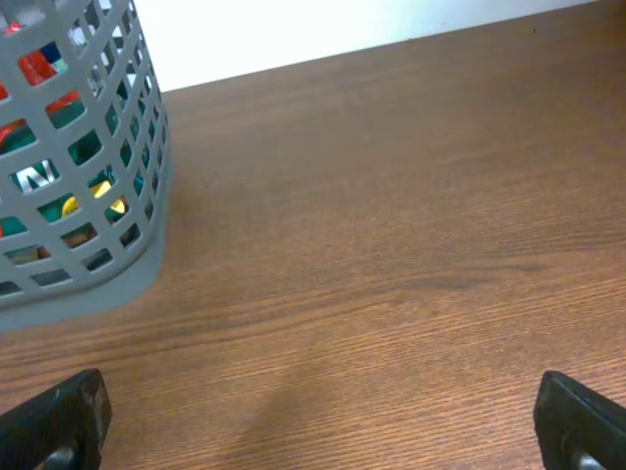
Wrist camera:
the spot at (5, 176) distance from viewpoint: 21.5 centimetres
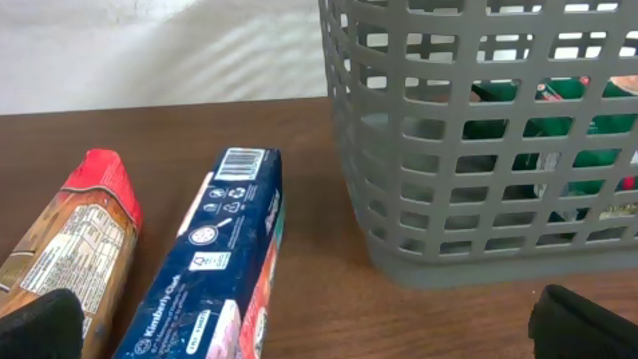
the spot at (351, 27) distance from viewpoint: 21.1 centimetres
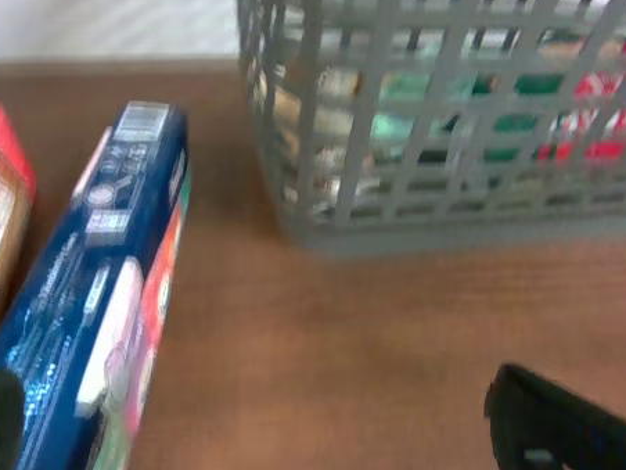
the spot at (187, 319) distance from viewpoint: 28.4 centimetres
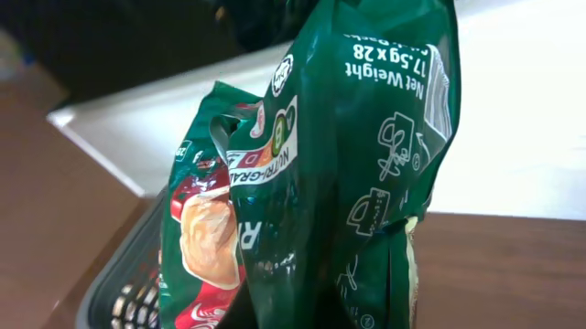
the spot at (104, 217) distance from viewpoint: 101.9 centimetres
